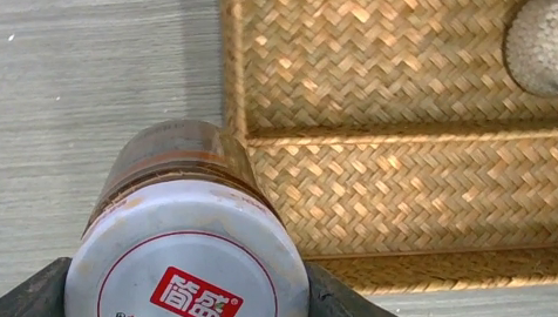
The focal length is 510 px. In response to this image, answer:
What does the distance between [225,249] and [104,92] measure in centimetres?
22.4

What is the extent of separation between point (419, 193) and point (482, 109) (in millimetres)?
63

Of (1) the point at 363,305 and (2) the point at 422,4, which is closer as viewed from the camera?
(1) the point at 363,305

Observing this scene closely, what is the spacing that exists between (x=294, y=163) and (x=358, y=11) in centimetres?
9.7

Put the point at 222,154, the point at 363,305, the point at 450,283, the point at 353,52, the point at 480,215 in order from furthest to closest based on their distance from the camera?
1. the point at 480,215
2. the point at 353,52
3. the point at 450,283
4. the point at 222,154
5. the point at 363,305

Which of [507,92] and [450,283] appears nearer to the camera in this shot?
[450,283]

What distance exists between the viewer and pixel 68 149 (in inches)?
12.19

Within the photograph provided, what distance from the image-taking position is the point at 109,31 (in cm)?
30.4

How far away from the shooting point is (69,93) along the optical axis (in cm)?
30.5

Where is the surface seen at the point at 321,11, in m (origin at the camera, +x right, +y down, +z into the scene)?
(0.023, -0.087, 0.319)

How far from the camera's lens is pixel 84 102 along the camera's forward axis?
30.7cm

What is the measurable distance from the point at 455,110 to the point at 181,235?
0.27 meters

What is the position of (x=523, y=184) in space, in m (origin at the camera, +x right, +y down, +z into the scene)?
(0.154, 0.018, 0.354)

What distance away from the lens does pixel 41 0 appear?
0.969 feet

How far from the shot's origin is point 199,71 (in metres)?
0.32

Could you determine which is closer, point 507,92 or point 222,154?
point 222,154

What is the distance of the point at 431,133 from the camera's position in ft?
0.93

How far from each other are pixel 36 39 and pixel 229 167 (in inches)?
8.59

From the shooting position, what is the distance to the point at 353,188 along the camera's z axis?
1.110 feet

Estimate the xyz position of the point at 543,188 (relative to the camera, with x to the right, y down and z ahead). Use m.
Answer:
(0.167, 0.021, 0.356)

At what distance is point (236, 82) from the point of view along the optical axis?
0.851ft

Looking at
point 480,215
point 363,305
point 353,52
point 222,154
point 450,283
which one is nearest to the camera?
point 363,305

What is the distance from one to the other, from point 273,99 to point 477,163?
13.7 centimetres
